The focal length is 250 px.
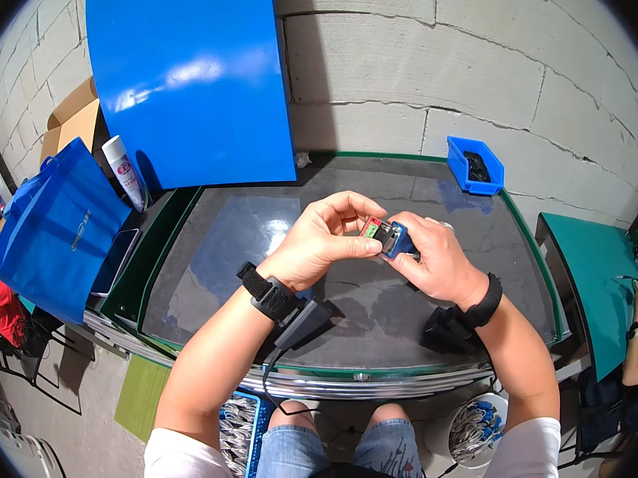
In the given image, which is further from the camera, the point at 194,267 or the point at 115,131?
the point at 115,131

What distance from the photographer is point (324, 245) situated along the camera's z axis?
22.0cm

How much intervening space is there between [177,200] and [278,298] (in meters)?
0.43

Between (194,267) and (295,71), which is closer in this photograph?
(194,267)

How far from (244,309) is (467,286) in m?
0.23

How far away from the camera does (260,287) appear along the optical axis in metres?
0.23

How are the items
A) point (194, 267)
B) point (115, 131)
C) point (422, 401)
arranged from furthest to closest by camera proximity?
point (422, 401)
point (115, 131)
point (194, 267)

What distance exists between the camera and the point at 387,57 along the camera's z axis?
38.0cm

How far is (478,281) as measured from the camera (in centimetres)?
21.9

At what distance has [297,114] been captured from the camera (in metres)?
0.51

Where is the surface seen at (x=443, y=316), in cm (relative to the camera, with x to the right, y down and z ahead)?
(14.4, 8.9, 24.8)

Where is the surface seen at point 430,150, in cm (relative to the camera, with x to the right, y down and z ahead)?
(27.1, -21.6, 52.4)

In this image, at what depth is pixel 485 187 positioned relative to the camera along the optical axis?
424mm

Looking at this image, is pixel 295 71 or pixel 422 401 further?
pixel 422 401

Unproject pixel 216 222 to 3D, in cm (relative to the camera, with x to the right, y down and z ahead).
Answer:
(-19.1, -3.1, 43.3)

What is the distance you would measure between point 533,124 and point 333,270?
25.29 inches

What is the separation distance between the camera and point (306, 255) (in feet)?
0.73

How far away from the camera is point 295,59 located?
0.40 m

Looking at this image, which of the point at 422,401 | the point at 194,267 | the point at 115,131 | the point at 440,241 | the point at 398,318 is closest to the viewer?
the point at 440,241

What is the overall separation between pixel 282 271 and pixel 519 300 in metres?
0.34

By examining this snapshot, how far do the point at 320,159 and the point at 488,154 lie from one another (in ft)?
1.34

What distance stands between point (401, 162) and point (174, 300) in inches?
21.38

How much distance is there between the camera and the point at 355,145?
0.55 meters
